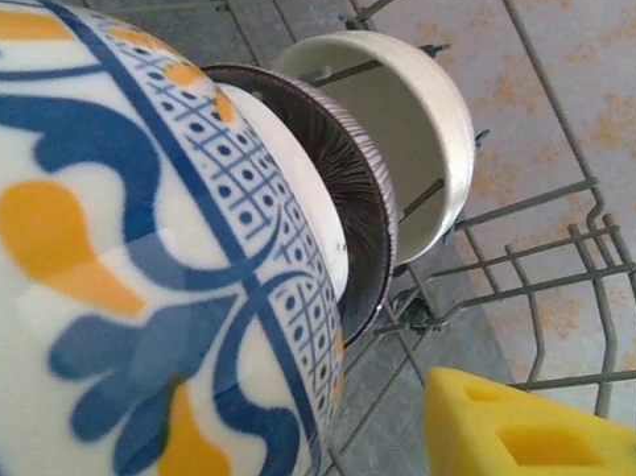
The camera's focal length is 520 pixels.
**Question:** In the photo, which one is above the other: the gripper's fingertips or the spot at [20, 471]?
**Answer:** The gripper's fingertips

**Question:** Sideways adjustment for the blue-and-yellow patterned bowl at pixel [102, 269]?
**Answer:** Left 2.5 cm

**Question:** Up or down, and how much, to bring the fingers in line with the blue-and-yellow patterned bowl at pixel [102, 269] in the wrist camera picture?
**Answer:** Up 4.2 cm

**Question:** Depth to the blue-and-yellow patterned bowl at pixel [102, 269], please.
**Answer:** Around 5.4 cm

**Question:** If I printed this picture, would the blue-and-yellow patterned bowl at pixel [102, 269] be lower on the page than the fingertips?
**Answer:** No

